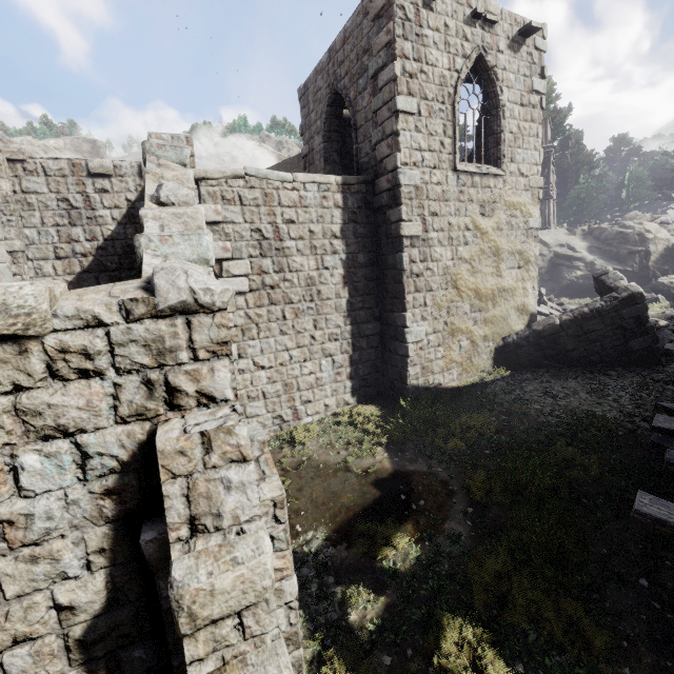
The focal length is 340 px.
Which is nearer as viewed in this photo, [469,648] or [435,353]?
[469,648]

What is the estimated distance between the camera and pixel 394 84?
27.6ft

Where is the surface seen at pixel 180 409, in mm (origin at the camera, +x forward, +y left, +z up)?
(3363, 1561, -720)

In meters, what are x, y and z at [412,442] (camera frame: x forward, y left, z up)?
(8.48, -1.89, -2.66)

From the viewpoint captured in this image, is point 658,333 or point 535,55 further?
point 658,333

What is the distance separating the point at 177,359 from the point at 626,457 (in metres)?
8.96

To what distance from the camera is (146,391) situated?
322 cm

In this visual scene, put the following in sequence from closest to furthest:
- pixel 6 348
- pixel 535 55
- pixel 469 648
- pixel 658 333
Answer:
pixel 6 348 < pixel 469 648 < pixel 535 55 < pixel 658 333

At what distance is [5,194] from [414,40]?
11.8m

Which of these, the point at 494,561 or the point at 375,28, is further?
the point at 375,28

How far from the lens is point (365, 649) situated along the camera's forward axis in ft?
14.9

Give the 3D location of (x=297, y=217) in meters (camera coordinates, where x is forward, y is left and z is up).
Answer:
(8.91, 1.04, 3.16)

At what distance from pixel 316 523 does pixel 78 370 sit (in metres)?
5.23

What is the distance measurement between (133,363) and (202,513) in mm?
1493

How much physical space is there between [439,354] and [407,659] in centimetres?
717

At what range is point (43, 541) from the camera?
3.08 metres

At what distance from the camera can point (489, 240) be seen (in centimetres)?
1054

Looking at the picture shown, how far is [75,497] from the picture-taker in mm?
3123

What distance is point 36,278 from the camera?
10.1 m

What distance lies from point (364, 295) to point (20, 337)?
8265 mm

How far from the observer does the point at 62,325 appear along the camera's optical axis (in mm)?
2902

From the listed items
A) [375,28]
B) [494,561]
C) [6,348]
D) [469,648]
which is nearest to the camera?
[6,348]

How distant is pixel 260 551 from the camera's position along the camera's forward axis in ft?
9.29
